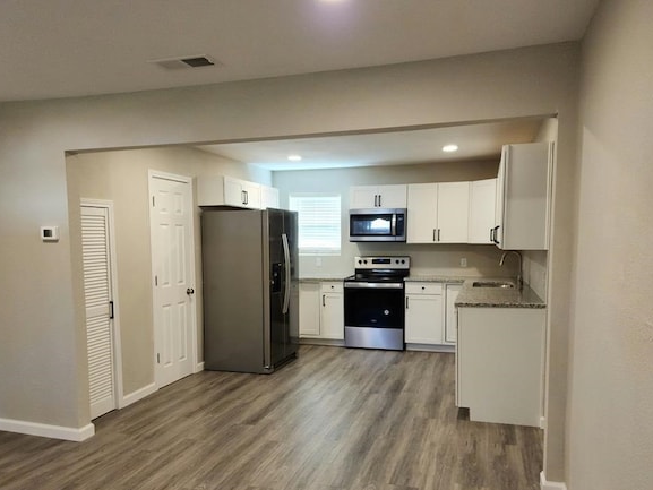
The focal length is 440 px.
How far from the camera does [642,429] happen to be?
1323mm

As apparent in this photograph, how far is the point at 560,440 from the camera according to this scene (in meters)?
2.43

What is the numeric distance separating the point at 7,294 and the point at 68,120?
143 centimetres

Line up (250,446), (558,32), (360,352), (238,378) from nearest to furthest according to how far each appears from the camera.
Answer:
(558,32) < (250,446) < (238,378) < (360,352)

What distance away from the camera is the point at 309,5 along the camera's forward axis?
72.9 inches

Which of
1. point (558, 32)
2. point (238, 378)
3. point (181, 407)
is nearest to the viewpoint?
point (558, 32)

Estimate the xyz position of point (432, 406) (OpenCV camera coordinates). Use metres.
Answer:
(0.93, 1.42, 3.92)

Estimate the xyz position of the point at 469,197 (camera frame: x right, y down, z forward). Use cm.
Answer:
(180, -60, 567)

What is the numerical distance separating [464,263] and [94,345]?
4.51 meters

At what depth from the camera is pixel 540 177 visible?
3038mm

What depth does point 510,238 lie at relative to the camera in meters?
3.07

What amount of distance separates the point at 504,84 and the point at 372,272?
13.3 feet

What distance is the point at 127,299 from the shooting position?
155 inches

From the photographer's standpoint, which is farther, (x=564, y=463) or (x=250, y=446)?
(x=250, y=446)

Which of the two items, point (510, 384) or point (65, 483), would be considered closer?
point (65, 483)

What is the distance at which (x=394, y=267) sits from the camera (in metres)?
6.16

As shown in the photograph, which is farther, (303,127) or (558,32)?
(303,127)

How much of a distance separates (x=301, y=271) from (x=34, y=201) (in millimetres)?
3945

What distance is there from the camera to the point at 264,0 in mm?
1803

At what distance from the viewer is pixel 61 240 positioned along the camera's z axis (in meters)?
3.21

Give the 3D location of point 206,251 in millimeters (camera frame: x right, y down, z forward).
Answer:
(-1370, 78, 5024)

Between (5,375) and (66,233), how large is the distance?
1284 mm

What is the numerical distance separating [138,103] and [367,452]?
9.45 ft
